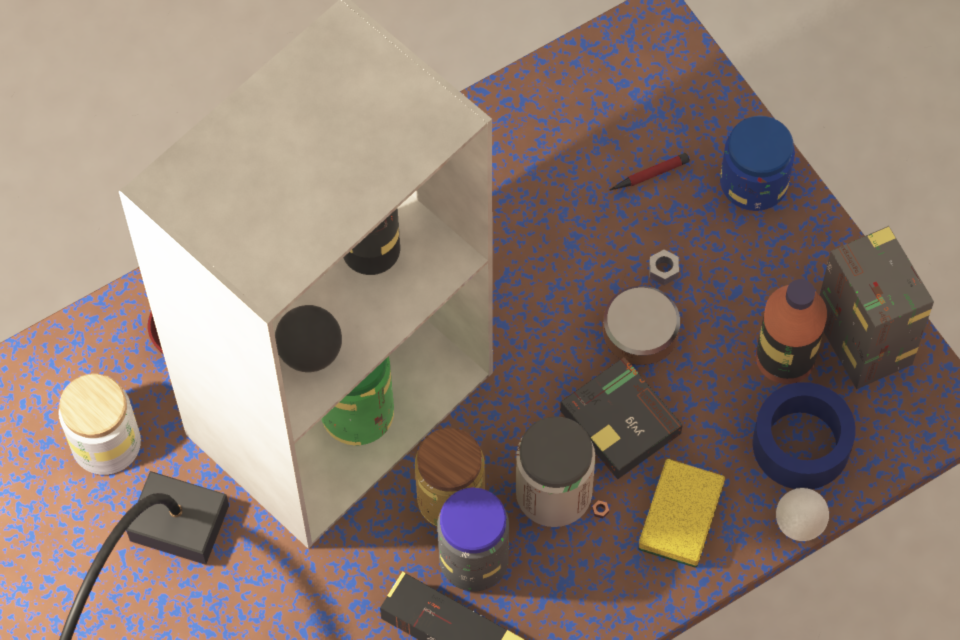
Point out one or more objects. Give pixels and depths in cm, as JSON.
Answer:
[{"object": "can", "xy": [641, 325], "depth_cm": 298.0}]

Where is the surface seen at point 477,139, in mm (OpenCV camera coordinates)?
(-2, -169, 2514)

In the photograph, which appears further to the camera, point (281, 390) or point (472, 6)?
point (472, 6)

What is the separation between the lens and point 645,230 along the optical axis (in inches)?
120.81

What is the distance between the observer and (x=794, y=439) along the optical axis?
2.959 metres

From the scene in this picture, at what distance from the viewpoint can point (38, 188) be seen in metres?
4.060

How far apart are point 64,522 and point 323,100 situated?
2.250 feet

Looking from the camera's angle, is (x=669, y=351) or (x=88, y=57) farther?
(x=88, y=57)

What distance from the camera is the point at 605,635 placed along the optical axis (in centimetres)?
286.5

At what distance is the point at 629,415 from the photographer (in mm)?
2942

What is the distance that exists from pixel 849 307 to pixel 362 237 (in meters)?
0.690

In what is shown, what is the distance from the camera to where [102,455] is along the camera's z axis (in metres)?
2.891

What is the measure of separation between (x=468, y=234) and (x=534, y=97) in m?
0.467

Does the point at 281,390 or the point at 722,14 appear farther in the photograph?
the point at 722,14

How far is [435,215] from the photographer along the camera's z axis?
9.021ft

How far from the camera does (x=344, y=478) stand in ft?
9.633

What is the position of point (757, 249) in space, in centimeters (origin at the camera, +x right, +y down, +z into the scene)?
(31.6, -8.0, 305.7)

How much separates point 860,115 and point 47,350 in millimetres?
1567
